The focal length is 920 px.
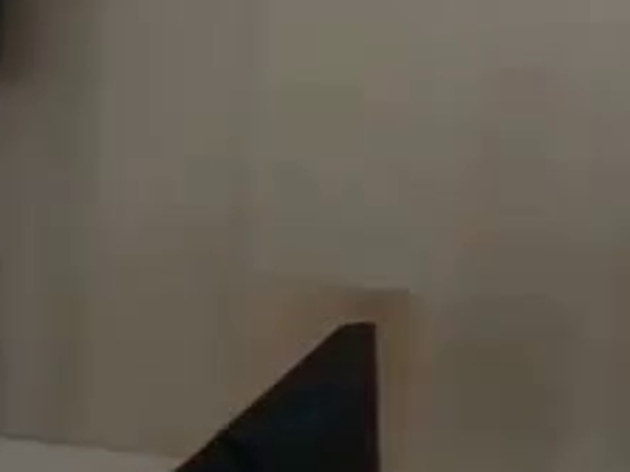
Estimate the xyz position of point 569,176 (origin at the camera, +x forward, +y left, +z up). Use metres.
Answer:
(0.118, -0.034, 0.008)

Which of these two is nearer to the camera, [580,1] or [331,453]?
[331,453]

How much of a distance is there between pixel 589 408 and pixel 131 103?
0.074 m

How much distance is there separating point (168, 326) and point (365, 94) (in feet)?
0.136

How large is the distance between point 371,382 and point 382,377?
3.1cm

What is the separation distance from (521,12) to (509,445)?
0.058 meters

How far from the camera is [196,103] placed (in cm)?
12.8

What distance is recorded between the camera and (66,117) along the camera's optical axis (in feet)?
0.431

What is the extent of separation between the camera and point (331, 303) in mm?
126

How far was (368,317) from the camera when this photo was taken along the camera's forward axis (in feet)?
0.412

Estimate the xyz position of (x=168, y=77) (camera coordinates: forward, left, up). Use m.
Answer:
(0.128, 0.019, 0.021)

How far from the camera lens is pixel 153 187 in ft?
0.426

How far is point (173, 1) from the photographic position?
0.416 feet

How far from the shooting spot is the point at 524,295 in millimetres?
121

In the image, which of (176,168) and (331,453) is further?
(176,168)

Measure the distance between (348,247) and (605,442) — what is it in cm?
4.4

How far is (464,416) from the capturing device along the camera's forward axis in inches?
4.89

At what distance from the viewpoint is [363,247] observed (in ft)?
0.409

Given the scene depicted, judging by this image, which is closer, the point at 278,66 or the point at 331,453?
the point at 331,453

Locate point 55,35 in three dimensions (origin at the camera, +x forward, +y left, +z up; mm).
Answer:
(131, 34, 27)

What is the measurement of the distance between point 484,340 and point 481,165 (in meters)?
0.024
